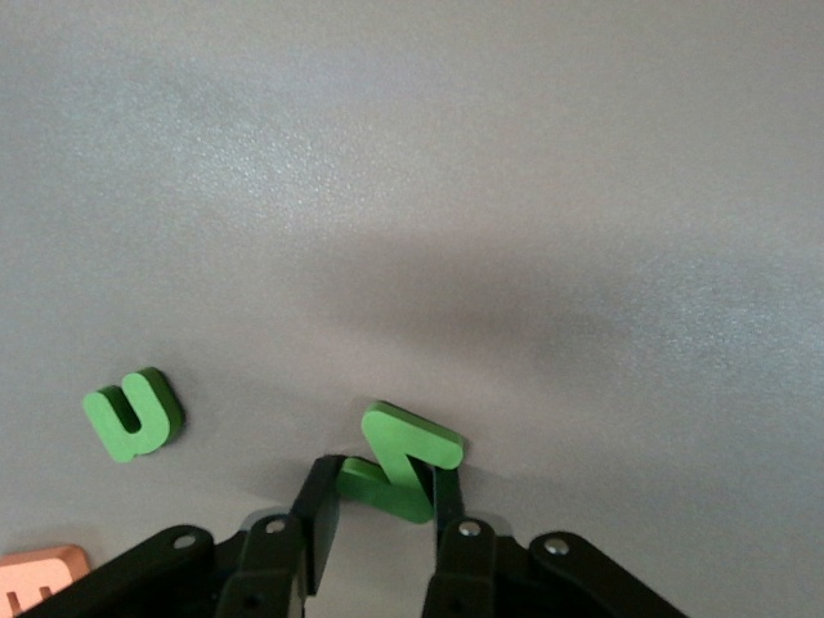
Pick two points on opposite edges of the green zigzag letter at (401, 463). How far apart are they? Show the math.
Actual size ≈ 3.0 cm
Opposite edges: (382, 509), (420, 419)
Size in pixels = √((420 - 382)² + (509 - 419)²) = 98 px
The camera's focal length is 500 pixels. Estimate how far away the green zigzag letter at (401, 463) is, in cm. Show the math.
Distance = focal length × actual size / size in pixels = 500 × 3.0 / 98 = 15.3 cm
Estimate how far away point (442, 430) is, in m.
0.151
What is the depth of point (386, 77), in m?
0.139
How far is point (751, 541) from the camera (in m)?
0.156
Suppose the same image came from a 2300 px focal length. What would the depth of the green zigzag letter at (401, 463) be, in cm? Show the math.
Distance = focal length × actual size / size in pixels = 2300 × 3.0 / 98 = 70.4 cm
